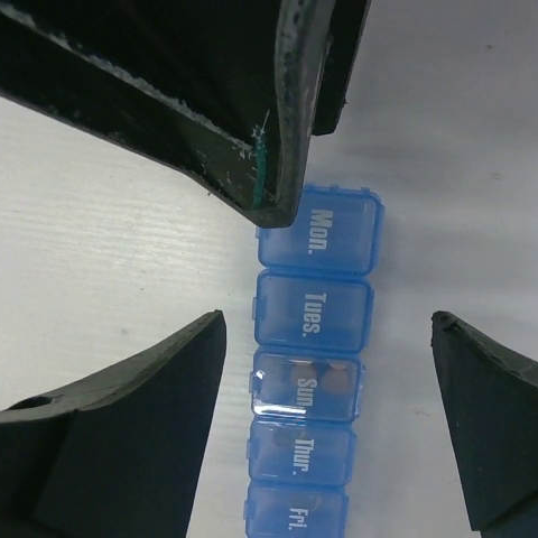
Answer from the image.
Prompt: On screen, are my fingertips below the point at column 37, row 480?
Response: No

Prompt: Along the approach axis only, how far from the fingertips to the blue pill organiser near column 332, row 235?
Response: Approximately 1.6 centimetres

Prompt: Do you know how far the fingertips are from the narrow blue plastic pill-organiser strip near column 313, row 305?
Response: Approximately 0.8 centimetres

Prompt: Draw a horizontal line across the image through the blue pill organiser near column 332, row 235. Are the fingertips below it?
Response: Yes

